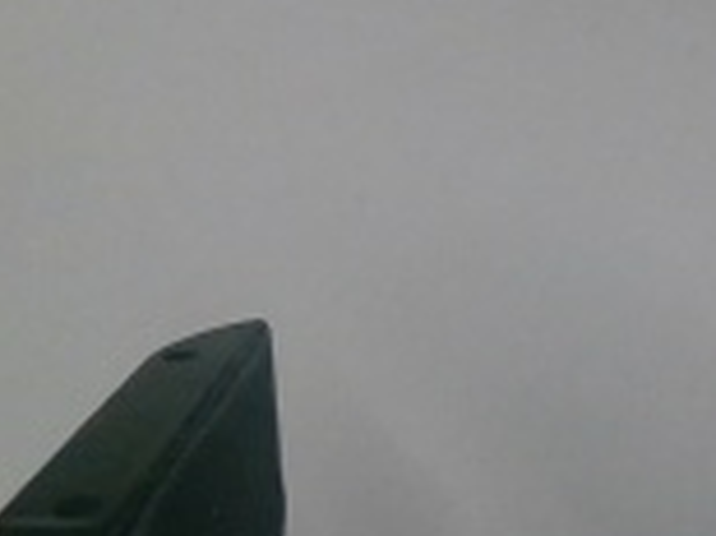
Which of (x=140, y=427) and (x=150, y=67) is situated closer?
(x=140, y=427)

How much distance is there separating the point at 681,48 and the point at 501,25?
0.04 m

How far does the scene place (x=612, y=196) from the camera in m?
0.18

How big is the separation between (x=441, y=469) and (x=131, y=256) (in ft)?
0.22

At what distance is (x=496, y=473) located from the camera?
0.15 m

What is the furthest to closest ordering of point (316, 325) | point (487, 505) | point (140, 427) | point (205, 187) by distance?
1. point (205, 187)
2. point (316, 325)
3. point (487, 505)
4. point (140, 427)

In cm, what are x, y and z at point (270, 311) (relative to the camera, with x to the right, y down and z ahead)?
(-1.4, 0.7, 17.2)

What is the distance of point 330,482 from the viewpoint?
151 millimetres

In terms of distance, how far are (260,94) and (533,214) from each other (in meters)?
0.06

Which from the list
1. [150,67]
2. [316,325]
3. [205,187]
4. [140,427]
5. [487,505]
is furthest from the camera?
[150,67]

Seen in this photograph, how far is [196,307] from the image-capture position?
174 mm

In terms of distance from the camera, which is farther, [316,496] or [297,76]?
[297,76]

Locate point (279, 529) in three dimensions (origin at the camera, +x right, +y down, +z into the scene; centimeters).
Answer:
(-0.7, 2.6, 10.2)

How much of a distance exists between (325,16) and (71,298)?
0.08 m

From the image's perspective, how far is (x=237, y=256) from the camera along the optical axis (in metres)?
0.18

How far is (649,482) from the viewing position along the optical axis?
0.14m

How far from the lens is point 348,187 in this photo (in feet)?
0.61

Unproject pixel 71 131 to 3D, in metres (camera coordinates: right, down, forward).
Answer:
(-0.053, -0.026, 0.203)

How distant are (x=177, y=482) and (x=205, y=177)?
121 millimetres

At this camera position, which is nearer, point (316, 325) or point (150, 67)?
point (316, 325)

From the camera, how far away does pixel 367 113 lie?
7.82 inches

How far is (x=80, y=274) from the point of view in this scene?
0.594ft
